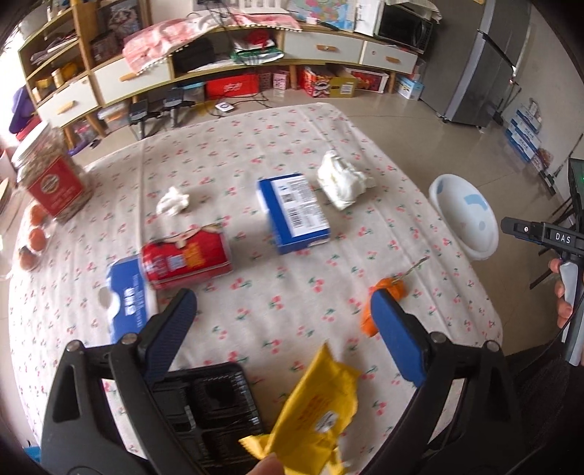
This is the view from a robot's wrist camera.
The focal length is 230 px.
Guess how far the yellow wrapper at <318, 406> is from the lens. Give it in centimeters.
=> about 14.2 cm
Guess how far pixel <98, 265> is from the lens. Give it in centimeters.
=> about 20.9 cm
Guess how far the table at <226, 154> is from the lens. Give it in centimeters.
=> about 31.9 cm
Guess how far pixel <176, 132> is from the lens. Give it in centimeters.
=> about 34.2 cm
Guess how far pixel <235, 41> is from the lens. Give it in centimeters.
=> about 81.1 cm
